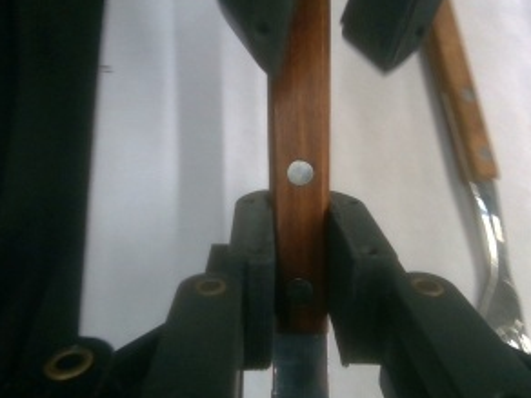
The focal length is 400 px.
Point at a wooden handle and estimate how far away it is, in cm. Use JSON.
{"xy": [448, 59], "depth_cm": 17.1}
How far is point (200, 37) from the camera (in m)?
0.150
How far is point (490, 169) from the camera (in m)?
0.163
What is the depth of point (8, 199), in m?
0.127
